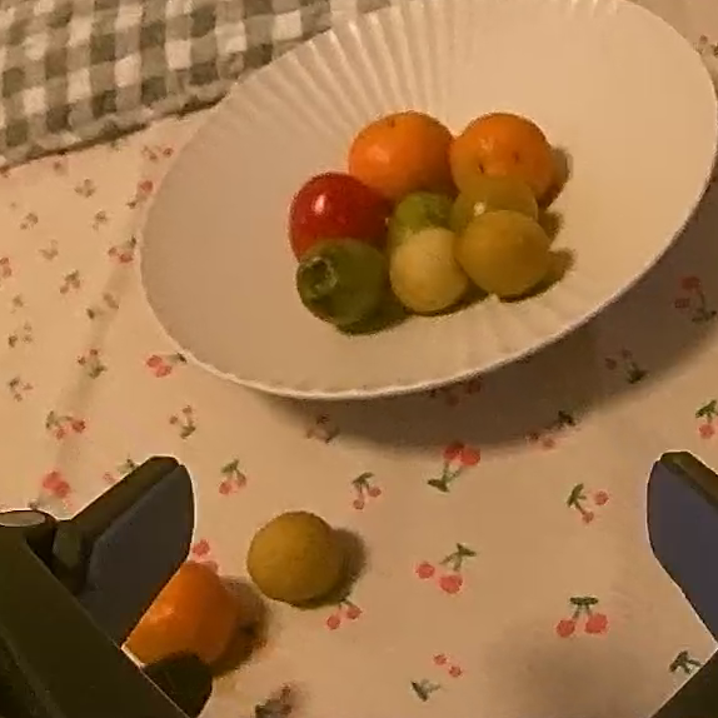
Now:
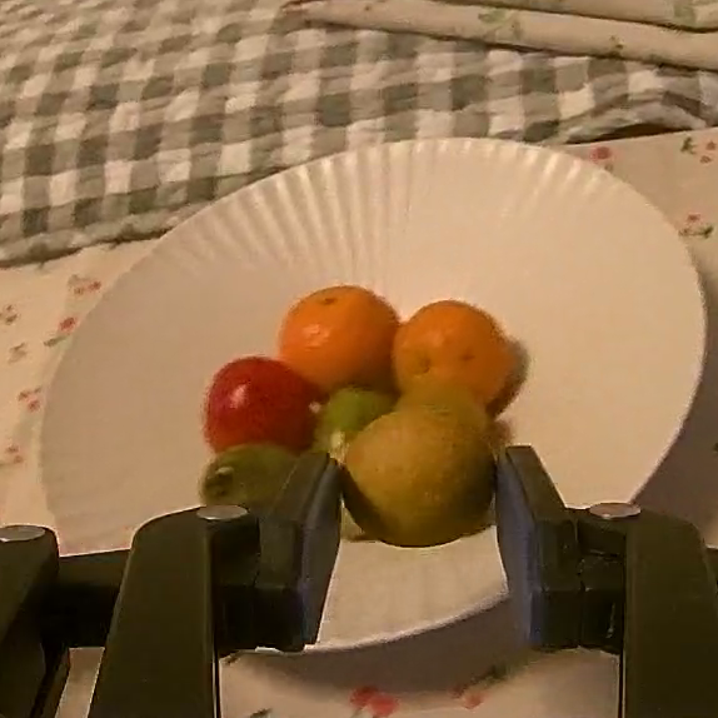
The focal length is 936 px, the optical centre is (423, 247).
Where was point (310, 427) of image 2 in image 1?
[383, 229]
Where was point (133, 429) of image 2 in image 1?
[224, 253]
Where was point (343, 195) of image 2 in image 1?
[391, 42]
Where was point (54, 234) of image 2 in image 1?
[123, 113]
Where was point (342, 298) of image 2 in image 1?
[400, 123]
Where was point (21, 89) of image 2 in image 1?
out of view
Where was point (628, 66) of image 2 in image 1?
out of view
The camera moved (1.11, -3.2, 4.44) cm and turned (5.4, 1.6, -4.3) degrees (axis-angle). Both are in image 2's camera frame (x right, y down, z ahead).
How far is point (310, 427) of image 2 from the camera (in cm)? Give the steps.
Match in image 1: (383, 229)
Lens distortion: small
Corrected for the turn = (383, 229) rotated by (-5.4, -1.6, 4.3) degrees = (355, 313)
Shift in y = 313 − 427 = -114 px
Pixels from centre = 313 − 247 = 66 px
Depth = (focal length × move down − pixels from centre × move ahead) / shift = (936 × (-3.2) − 66 × 4.44) / (-114) = (-2995.2 − 293.04) / (-114) = -3288.24 / (-114) = 28.8 cm
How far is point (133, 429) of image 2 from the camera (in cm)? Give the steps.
Match in image 1: (224, 253)
Lens distortion: too large to triangulate
Depth by eye ≈ 29.9 cm
